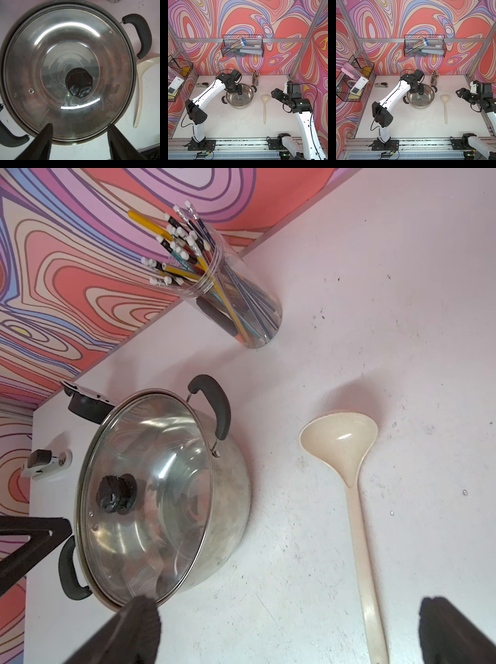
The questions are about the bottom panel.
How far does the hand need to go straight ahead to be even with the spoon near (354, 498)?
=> Roughly 24.8 centimetres ahead of the tips.
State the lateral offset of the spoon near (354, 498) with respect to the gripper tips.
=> Around 7.2 centimetres right.
